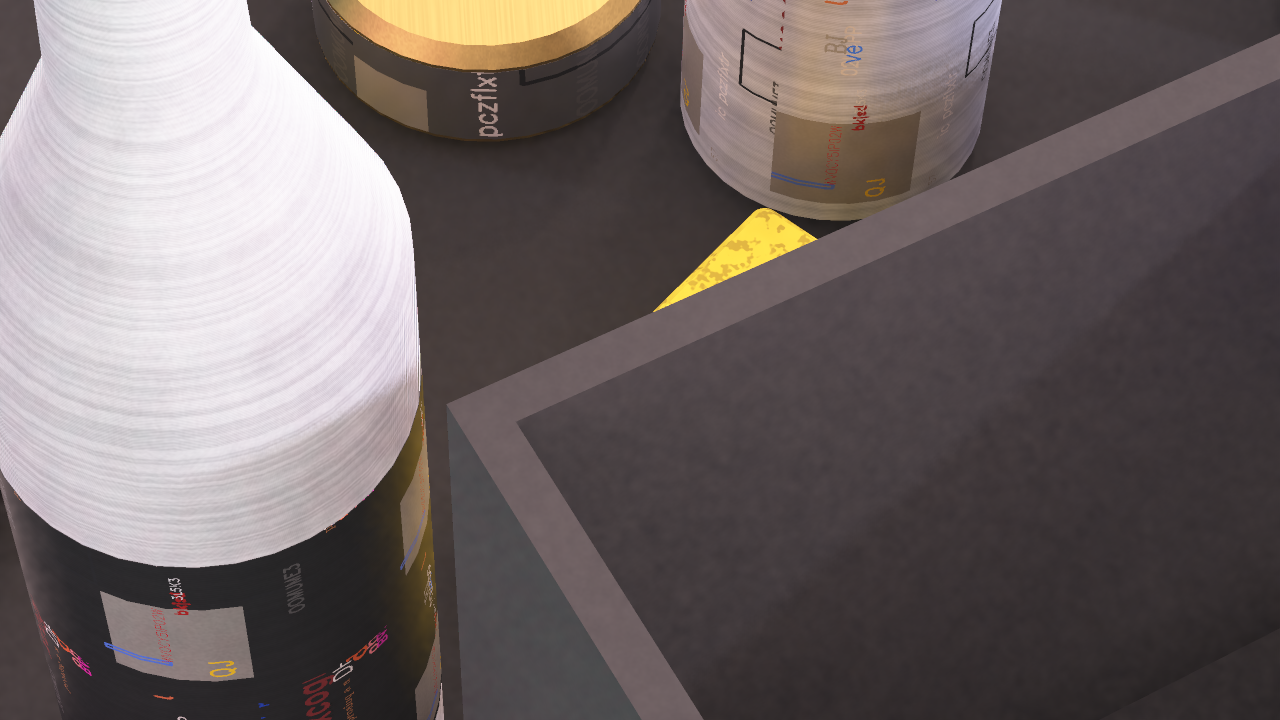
From the look of it, pixel x=48, y=687 is 712mm from the camera.
Out of pixel x=1031, y=135 and pixel x=950, y=319, the one further from the camera is pixel x=1031, y=135.
Pixel x=632, y=567 is at a depth of 545mm.
Pixel x=160, y=701 is at a depth of 598mm.
Pixel x=283, y=163 sits 512mm from the camera.
The z-distance from the camera to pixel x=1161, y=535 is 649mm.
The 3D distance between pixel x=48, y=687 and pixel x=1161, y=535 comes to 240mm.
